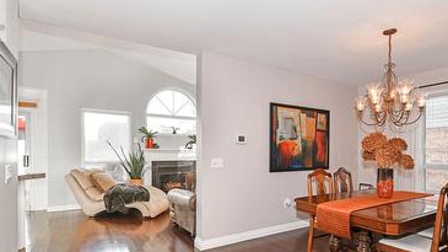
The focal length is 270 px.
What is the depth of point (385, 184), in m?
2.905
